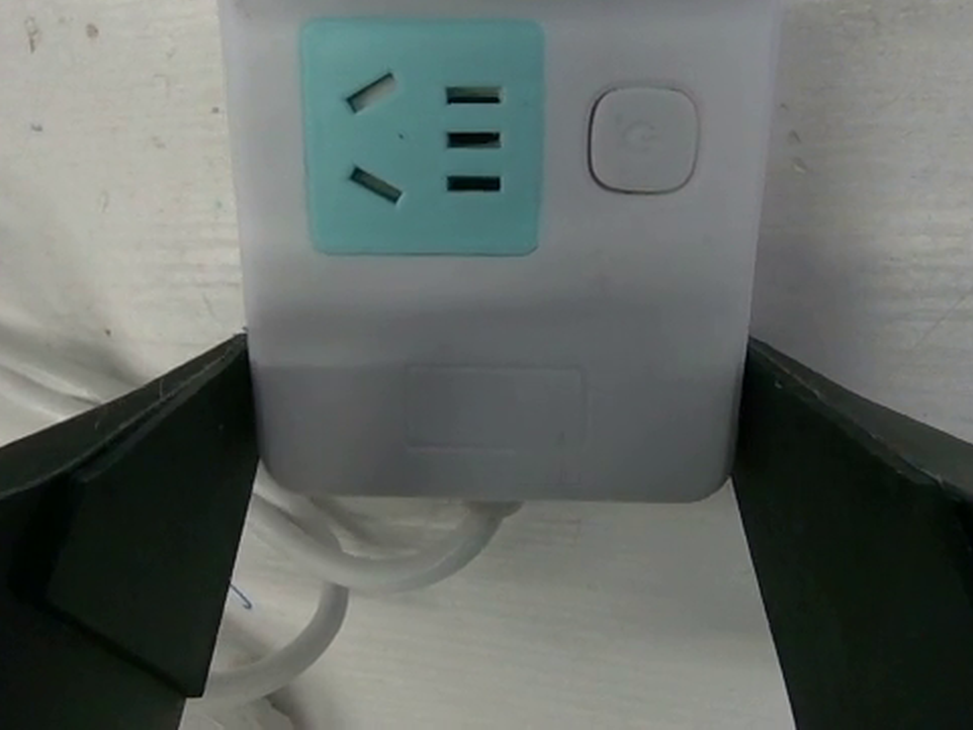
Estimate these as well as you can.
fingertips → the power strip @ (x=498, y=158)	5.0 cm.
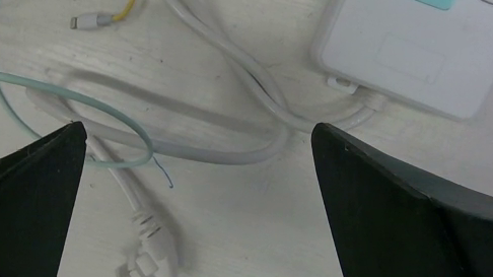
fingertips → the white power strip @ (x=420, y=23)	11.4 cm.
